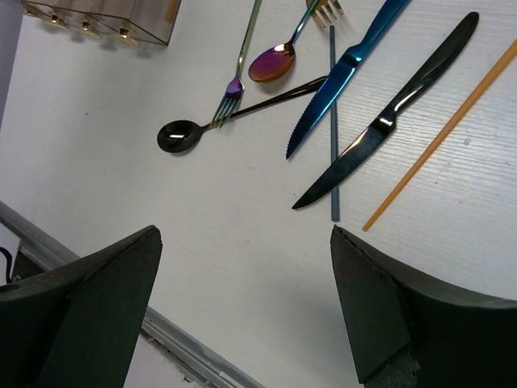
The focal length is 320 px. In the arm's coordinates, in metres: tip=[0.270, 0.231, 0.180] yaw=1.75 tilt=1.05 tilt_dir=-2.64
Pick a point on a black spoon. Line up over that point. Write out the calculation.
Black spoon: pixel (178, 135)
Going straight down, the gripper lands at: (337, 229)
Error right in the image ≈ -0.179 m
Error up in the image ≈ 0.106 m
Image right, in the arm's axes = (cos(yaw), sin(yaw)) = (cos(1.75), sin(1.75)) = (-0.178, 0.984)
Image up, in the arm's axes = (-sin(yaw), cos(yaw)) = (-0.984, -0.178)
Move = error right × image right + error up × image up = -0.179 × (-0.178, 0.984) + 0.106 × (-0.984, -0.178) = (-0.072, -0.195) m
Goal = tip + move = (0.270, 0.231) + (-0.072, -0.195) = (0.198, 0.036) m
Length of the move = √((-0.072)² + (-0.195)²) = 0.208 m
Lined up to begin with (within 0.02 m)? 0.208 ≥ 0.02, so no
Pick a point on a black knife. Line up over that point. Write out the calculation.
Black knife: pixel (442, 58)
Going straight down, the gripper lands at: (337, 229)
Error right in the image ≈ 0.090 m
Error up in the image ≈ 0.141 m
Image right, in the arm's axes = (cos(yaw), sin(yaw)) = (cos(1.75), sin(1.75)) = (-0.178, 0.984)
Image up, in the arm's axes = (-sin(yaw), cos(yaw)) = (-0.984, -0.178)
Move = error right × image right + error up × image up = 0.090 × (-0.178, 0.984) + 0.141 × (-0.984, -0.178) = (-0.155, 0.063) m
Goal = tip + move = (0.270, 0.231) + (-0.155, 0.063) = (0.115, 0.294) m
Length of the move = √((-0.155)² + 0.063²) = 0.167 m
Lined up to begin with (within 0.02 m)? 0.167 ≥ 0.02, so no
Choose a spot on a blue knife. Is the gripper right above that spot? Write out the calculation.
Blue knife: pixel (354, 56)
Going straight down, the gripper lands at: (337, 229)
Error right in the image ≈ 0.020 m
Error up in the image ≈ 0.159 m
Image right, in the arm's axes = (cos(yaw), sin(yaw)) = (cos(1.75), sin(1.75)) = (-0.178, 0.984)
Image up, in the arm's axes = (-sin(yaw), cos(yaw)) = (-0.984, -0.178)
Move = error right × image right + error up × image up = 0.020 × (-0.178, 0.984) + 0.159 × (-0.984, -0.178) = (-0.160, -0.009) m
Goal = tip + move = (0.270, 0.231) + (-0.160, -0.009) = (0.110, 0.222) m
Length of the move = √((-0.160)² + (-0.009)²) = 0.160 m
Lined up (within 0.02 m)? 0.160 ≥ 0.02, so no
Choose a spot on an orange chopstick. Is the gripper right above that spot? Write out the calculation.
Orange chopstick: pixel (489, 76)
Going straight down, the gripper lands at: (337, 229)
Error right in the image ≈ 0.121 m
Error up in the image ≈ 0.121 m
Image right, in the arm's axes = (cos(yaw), sin(yaw)) = (cos(1.75), sin(1.75)) = (-0.178, 0.984)
Image up, in the arm's axes = (-sin(yaw), cos(yaw)) = (-0.984, -0.178)
Move = error right × image right + error up × image up = 0.121 × (-0.178, 0.984) + 0.121 × (-0.984, -0.178) = (-0.141, 0.098) m
Goal = tip + move = (0.270, 0.231) + (-0.141, 0.098) = (0.129, 0.329) m
Length of the move = √((-0.141)² + 0.098²) = 0.172 m
Lined up (within 0.02 m)? 0.172 ≥ 0.02, so no
